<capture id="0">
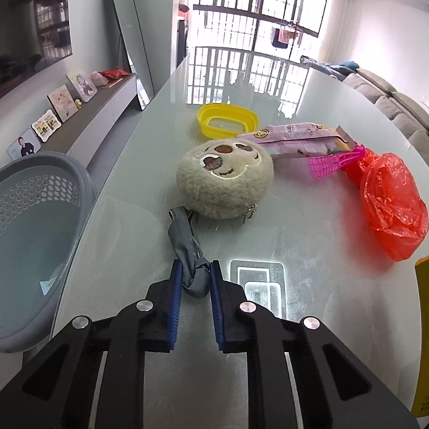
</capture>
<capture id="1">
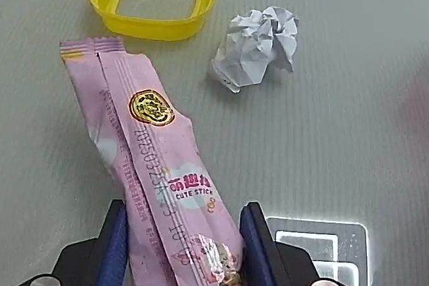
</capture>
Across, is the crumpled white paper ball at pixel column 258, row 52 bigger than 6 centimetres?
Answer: no
